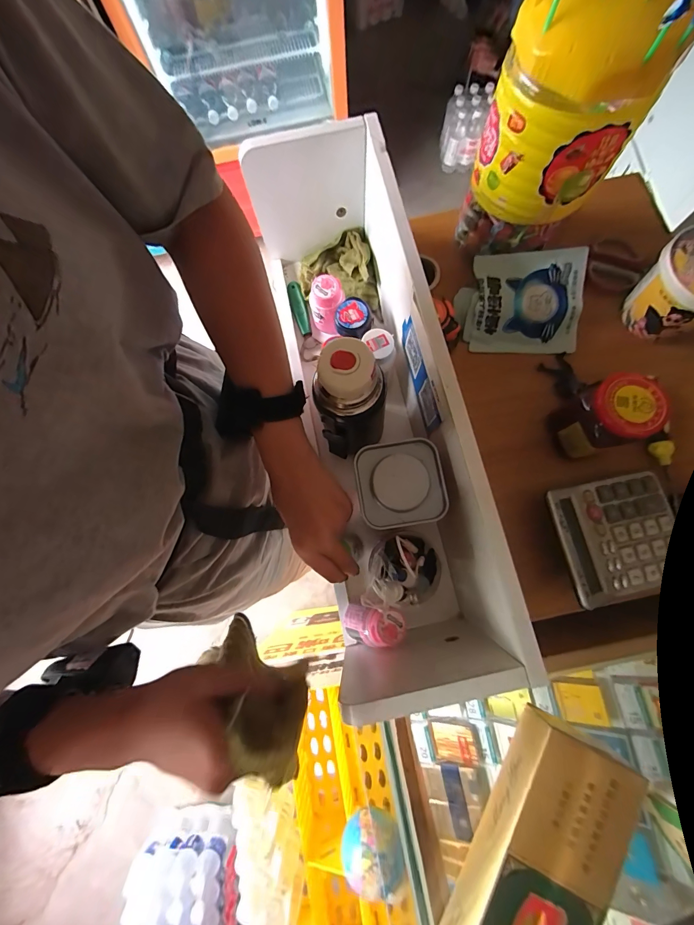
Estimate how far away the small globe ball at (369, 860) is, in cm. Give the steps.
Edges: (365, 806), (379, 902)
Physical size: about 14.9 cm
Apparent size = sqrt((379 - 365)^2 + (902 - 806)^2) = 97 px
Focal length: about 350 px
Depth = focal length * physical size / apparent size = 350 * 14.9 / 97 = 53.8 cm
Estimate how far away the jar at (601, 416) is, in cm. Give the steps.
Edges: (547, 425), (668, 403)
Physical size: about 13.8 cm
Apparent size = sqrt((668 - 547)^2 + (425 - 403)^2) = 123 px
Depth = focal length * physical size / apparent size = 350 * 13.8 / 123 = 39.3 cm
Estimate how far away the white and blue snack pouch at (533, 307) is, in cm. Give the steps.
Edges: (472, 300), (583, 300)
Physical size: about 14.9 cm
Apparent size = 583 - 472 = 111 px
Depth = focal length * physical size / apparent size = 350 * 14.9 / 111 = 47.0 cm
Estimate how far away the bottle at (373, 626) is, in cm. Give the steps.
Edges: (341, 620), (405, 633)
Physical size: about 7.5 cm
Apparent size = sqrt((405 - 341)^2 + (633 - 620)^2) = 65 px
Depth = focal length * physical size / apparent size = 350 * 7.5 / 65 = 40.4 cm
